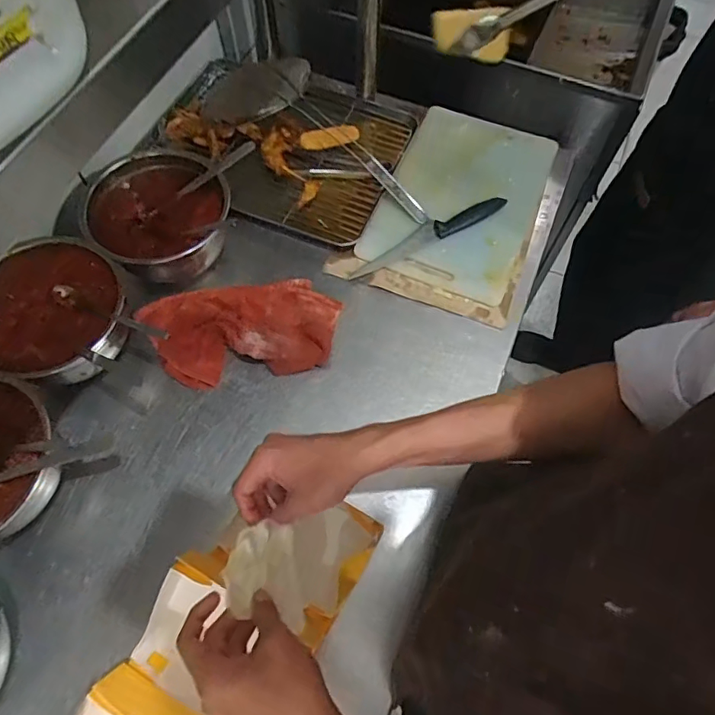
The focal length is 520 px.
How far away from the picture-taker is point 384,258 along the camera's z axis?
30.57 inches

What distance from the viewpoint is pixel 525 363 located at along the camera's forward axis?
1.632 m

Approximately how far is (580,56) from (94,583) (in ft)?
4.183

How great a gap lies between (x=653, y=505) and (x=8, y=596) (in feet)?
2.141

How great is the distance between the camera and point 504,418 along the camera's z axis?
43.9 centimetres

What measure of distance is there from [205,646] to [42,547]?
31.3 centimetres

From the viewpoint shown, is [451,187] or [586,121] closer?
[451,187]

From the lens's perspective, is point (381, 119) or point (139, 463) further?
point (381, 119)

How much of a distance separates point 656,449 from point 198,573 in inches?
15.94

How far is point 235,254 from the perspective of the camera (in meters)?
0.787

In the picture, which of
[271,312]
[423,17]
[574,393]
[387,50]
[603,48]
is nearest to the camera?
[574,393]

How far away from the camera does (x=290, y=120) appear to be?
83.1 cm

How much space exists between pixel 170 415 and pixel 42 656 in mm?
291

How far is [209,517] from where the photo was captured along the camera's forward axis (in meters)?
0.628

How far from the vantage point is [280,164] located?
0.825 m

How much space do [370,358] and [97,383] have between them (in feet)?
1.166

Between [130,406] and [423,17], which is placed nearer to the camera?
[130,406]

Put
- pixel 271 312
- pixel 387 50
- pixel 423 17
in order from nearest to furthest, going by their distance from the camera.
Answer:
pixel 271 312 < pixel 387 50 < pixel 423 17

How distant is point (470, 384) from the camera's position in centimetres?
70.0

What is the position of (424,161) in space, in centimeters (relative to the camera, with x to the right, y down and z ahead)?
(11.0, -32.0, 85.6)

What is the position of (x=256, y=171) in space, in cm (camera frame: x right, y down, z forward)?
(-16.3, -29.9, 84.7)

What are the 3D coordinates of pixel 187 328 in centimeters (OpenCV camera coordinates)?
(-22.9, -4.0, 70.8)

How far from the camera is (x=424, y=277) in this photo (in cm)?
76.7
